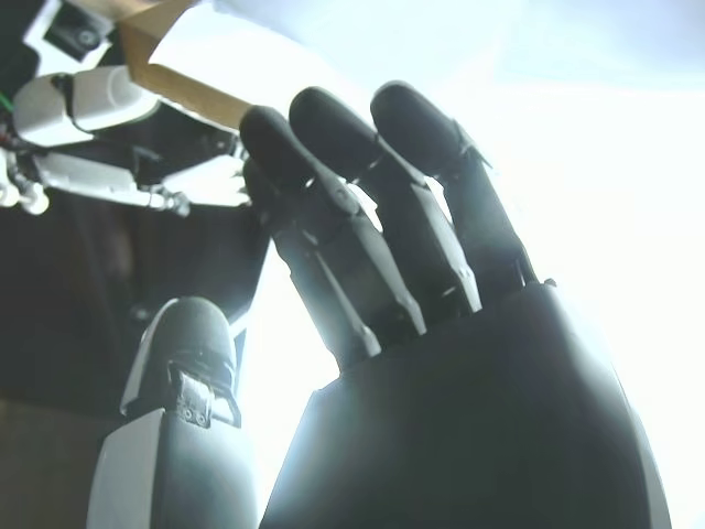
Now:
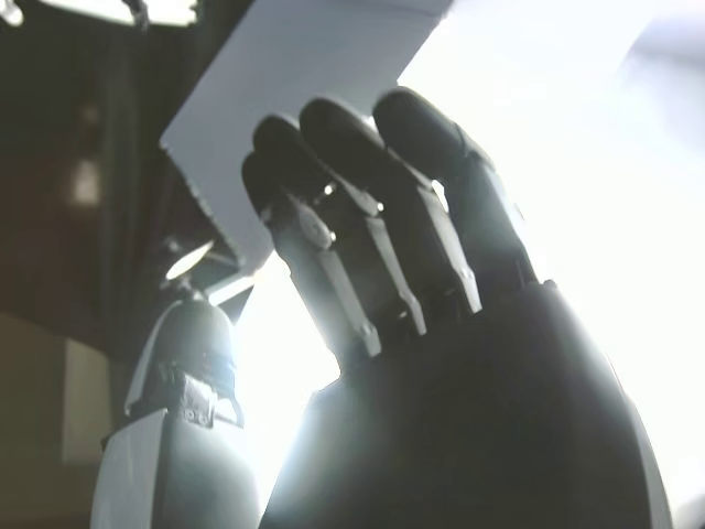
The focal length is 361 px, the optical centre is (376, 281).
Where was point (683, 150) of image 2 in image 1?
[644, 61]
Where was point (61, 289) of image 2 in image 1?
[80, 372]
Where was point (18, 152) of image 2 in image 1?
[3, 254]
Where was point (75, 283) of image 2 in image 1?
[91, 363]
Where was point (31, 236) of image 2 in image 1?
[38, 329]
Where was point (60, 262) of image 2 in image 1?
[71, 347]
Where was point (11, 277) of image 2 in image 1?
[31, 372]
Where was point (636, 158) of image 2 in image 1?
[591, 87]
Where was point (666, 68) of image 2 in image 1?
out of view
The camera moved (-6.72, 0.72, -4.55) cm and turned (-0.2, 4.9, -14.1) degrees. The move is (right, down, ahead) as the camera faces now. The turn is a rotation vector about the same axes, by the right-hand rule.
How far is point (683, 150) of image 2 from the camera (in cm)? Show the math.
Same point in image 1: (644, 61)
Lens distortion: small
Corrected for the turn = (644, 61) rotated by (0.2, -4.9, 14.1) degrees = (641, 137)
Shift in x = 641 - 683 = -42 px
Pixels from centre = 641 - 376 = 265 px
Depth = (focal length × move right - pixels from centre × move ahead) / shift = (361 × (-6.72) - 265 × (-4.55)) / (-42) = (-2425.92 - (-1205.75)) / (-42) = -1220.17 / (-42) = 29.1 cm
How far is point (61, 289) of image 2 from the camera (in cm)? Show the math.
Same point in image 1: (80, 372)
Lens distortion: small
Corrected for the turn = (80, 372) rotated by (0.2, -4.9, 14.1) degrees = (10, 293)
Shift in x = 10 - 61 = -51 px
Pixels from centre = 10 - 376 = -366 px
Depth = (focal length × move right - pixels from centre × move ahead) / shift = (361 × (-6.72) - (-366) × (-4.55)) / (-51) = (-2425.92 - 1665.3) / (-51) = -4091.22 / (-51) = 80.2 cm
